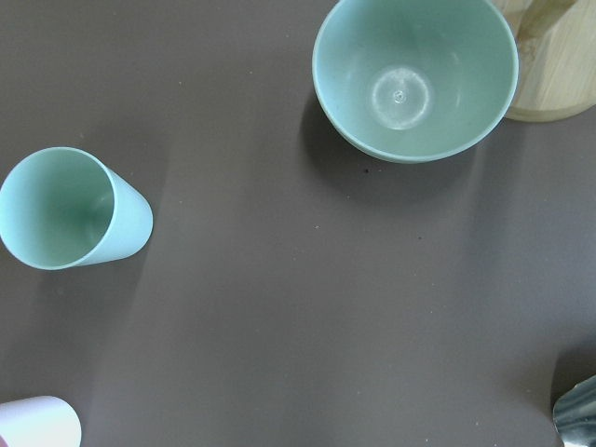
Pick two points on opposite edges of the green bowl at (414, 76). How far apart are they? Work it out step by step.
Actual size ≈ 13.2 cm
Edges: (314, 81), (516, 81)
Size in pixels = 516 - 314 = 202 px
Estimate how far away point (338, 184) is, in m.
0.336
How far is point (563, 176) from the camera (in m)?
0.326
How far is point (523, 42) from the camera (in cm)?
33.0
